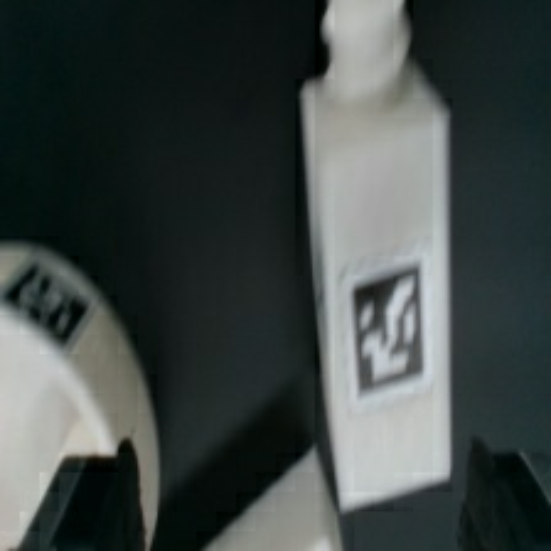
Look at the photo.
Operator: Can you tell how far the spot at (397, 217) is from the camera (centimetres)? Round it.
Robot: 11 centimetres
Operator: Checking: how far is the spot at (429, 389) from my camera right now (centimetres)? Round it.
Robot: 12 centimetres
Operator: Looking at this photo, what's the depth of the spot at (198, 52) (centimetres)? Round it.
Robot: 13 centimetres
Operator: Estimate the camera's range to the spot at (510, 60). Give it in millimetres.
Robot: 135 millimetres
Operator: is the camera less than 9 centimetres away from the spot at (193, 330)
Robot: no
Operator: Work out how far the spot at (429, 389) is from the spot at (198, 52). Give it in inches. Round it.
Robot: 4 inches
